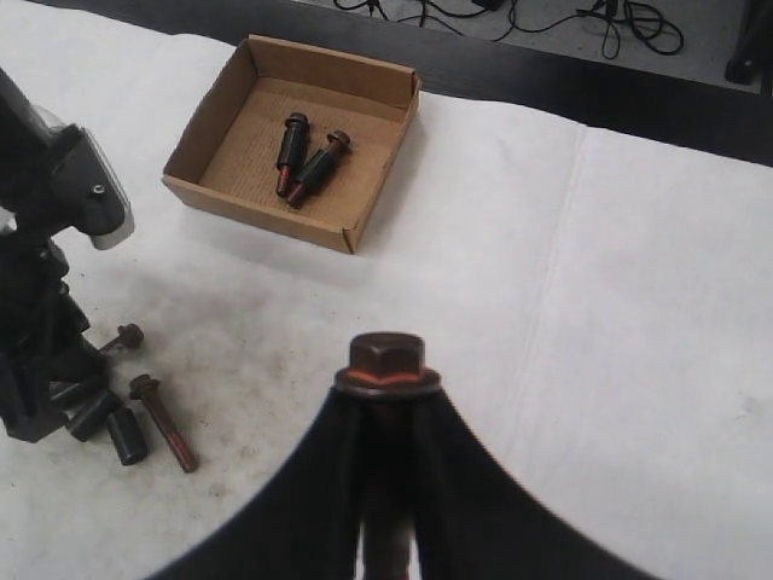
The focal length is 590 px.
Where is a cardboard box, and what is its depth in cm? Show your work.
Location: (221, 168)
Edge pixels: (263, 228), (317, 48)
Apparent size = sqrt((317 - 263)**2 + (228 - 48)**2) = 188 px
Actual size ~ 15.9 cm
Depth = focal length * actual size / apparent size = 590 * 15.9 / 188 = 49.9 cm
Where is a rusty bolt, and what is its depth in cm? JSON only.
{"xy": [388, 367], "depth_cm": 11.3}
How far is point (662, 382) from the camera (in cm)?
39.2
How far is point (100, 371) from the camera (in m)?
0.42
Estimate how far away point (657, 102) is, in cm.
49.0
